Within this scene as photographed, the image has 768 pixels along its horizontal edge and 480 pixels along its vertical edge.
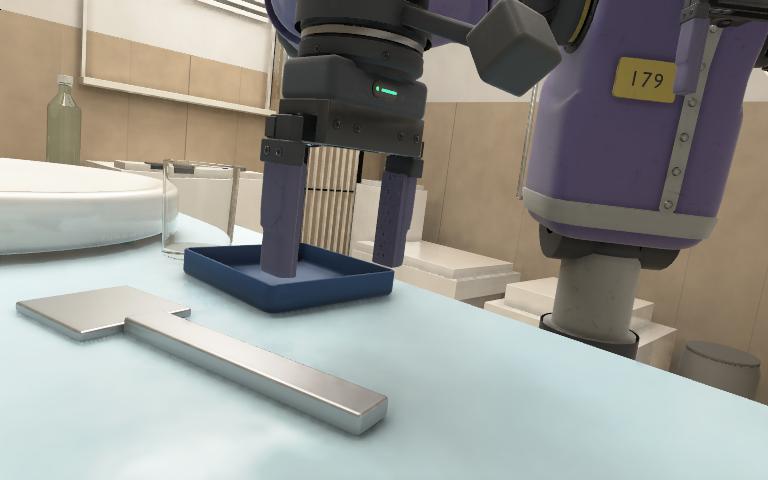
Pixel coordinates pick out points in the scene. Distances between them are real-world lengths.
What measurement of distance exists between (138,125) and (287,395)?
2.75 metres

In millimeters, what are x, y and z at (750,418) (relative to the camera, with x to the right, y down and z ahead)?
(196, 95, 272)

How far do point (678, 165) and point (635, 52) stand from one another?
128 millimetres

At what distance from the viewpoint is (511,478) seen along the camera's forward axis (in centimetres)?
19.2

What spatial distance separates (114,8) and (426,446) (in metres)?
2.84

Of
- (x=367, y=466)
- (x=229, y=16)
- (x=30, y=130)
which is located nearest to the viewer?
(x=367, y=466)

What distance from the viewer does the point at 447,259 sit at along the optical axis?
9.043 feet

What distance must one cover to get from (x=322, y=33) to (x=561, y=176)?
1.299 ft

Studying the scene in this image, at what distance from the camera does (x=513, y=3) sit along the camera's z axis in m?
0.18

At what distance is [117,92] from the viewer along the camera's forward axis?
98.86 inches

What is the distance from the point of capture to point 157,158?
106.38 inches

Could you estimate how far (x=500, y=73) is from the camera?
0.598ft

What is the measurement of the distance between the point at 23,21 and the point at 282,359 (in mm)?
2668

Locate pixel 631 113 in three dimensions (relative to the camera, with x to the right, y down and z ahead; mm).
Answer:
(261, -133, 537)

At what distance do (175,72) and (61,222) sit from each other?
256.1 centimetres

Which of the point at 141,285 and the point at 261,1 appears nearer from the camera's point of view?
the point at 141,285

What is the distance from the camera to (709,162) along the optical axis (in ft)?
1.79

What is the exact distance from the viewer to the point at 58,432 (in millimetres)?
187

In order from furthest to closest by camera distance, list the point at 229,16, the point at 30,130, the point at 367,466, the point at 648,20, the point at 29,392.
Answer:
1. the point at 229,16
2. the point at 30,130
3. the point at 648,20
4. the point at 29,392
5. the point at 367,466

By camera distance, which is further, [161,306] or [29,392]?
[161,306]

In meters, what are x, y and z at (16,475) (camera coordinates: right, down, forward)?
(-0.117, 0.075, 0.162)

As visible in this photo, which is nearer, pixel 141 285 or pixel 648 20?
pixel 141 285

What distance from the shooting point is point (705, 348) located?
2.08 meters
